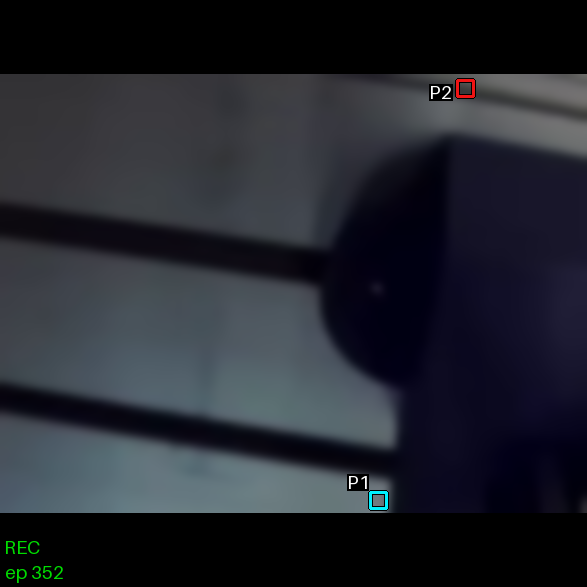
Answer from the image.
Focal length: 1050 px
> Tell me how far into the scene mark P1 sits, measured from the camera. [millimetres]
267 millimeters
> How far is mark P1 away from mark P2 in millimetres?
108 millimeters
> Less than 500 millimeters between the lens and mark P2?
yes
